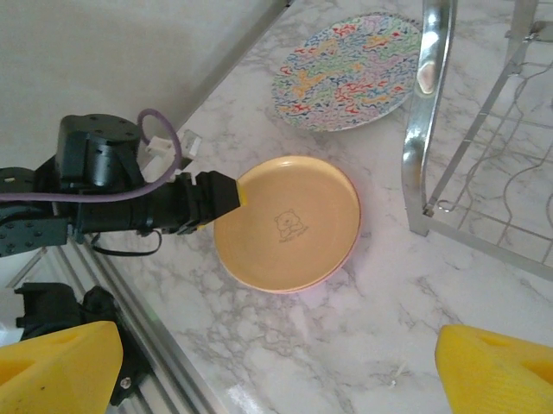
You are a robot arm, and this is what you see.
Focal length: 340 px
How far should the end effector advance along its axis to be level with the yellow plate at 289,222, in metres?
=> 0.352 m
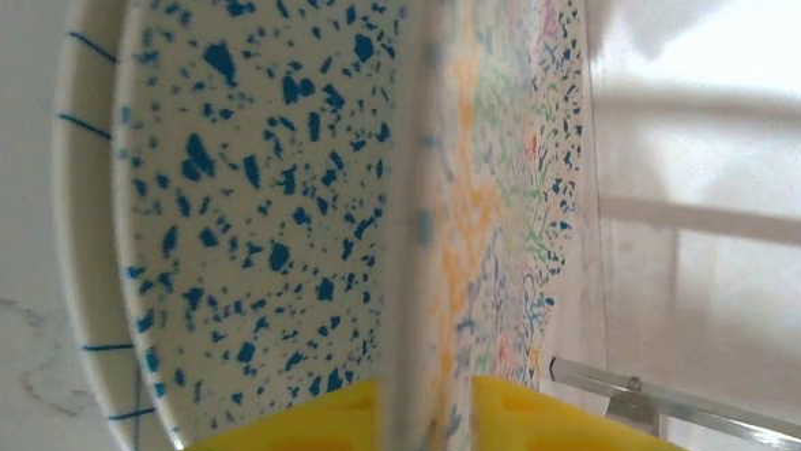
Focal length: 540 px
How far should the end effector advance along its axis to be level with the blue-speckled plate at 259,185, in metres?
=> 0.036 m
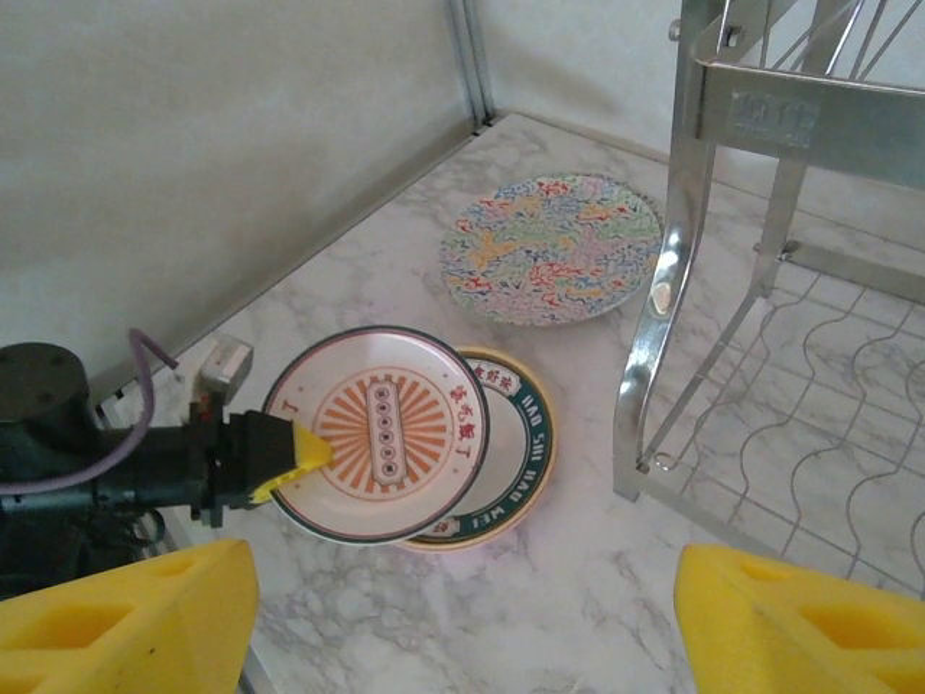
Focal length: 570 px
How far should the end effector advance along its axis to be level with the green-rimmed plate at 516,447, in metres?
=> 0.358 m
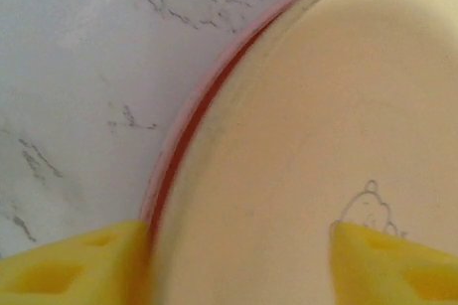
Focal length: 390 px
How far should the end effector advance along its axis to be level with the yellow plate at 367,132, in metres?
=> 0.059 m
